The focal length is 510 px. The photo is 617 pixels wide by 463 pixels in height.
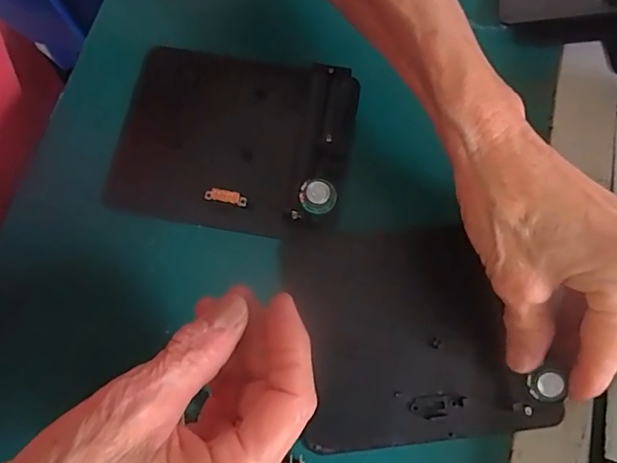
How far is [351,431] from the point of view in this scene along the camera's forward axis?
26.1cm

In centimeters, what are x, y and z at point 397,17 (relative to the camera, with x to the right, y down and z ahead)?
(4.1, -9.8, 23.6)

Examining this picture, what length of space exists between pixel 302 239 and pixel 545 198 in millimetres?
136

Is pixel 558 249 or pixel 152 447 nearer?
pixel 152 447

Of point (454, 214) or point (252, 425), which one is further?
point (454, 214)

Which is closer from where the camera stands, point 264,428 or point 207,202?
point 264,428

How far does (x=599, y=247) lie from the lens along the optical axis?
195mm

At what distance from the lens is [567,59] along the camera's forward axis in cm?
32.2

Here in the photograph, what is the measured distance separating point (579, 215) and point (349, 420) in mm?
147

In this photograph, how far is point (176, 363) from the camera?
0.619 feet

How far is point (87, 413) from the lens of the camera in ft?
0.570

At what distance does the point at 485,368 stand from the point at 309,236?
0.118 m

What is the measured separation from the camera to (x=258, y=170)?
30.0 centimetres

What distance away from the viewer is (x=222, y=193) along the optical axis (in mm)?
289

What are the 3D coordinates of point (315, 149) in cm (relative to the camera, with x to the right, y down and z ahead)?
(0.4, -4.7, 29.6)

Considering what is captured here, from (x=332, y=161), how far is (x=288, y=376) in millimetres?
140

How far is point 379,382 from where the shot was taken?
26.9 cm

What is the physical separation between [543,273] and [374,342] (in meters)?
0.100

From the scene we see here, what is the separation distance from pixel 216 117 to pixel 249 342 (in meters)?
0.155

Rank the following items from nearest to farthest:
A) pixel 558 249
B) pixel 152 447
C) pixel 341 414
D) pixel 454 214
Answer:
pixel 152 447, pixel 558 249, pixel 341 414, pixel 454 214

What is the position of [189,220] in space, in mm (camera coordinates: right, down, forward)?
(-68, -6, 294)

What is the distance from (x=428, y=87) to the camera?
233 mm

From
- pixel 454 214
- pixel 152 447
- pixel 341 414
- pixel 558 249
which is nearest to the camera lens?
pixel 152 447
